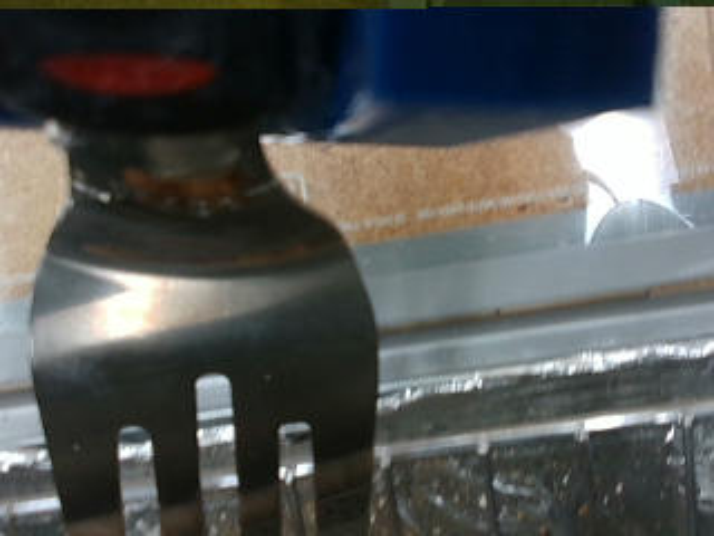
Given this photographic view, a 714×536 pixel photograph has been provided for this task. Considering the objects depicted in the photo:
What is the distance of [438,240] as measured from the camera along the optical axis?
184 mm

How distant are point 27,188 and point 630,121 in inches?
8.63

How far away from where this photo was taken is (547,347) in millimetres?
170

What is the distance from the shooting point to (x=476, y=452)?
0.417 ft

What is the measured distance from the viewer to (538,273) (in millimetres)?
182

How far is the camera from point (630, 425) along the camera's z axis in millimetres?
126

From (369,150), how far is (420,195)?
25 millimetres

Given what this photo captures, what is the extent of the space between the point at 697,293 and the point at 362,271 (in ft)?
0.281

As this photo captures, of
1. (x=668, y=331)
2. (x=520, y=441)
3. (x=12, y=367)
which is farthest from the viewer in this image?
(x=12, y=367)

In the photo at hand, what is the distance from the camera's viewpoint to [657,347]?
168mm

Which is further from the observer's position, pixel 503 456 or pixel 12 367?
pixel 12 367

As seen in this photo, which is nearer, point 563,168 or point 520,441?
point 520,441

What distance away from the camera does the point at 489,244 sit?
0.601 feet

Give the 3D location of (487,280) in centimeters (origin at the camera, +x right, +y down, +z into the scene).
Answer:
(3.2, 0.4, 18.3)

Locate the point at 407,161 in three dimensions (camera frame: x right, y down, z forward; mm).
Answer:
(14, -37, 247)

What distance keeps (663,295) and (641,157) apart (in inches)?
3.29

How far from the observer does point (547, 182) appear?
246 millimetres

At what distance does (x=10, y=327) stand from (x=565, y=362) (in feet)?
0.497

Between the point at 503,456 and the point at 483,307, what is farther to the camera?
the point at 483,307

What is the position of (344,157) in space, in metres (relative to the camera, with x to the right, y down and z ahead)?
(-0.008, -0.039, 0.247)

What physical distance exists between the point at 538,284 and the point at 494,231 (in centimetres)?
1.8

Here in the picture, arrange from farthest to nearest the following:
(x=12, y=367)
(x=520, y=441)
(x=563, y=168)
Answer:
(x=563, y=168) → (x=12, y=367) → (x=520, y=441)

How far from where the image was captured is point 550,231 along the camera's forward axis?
0.599 ft
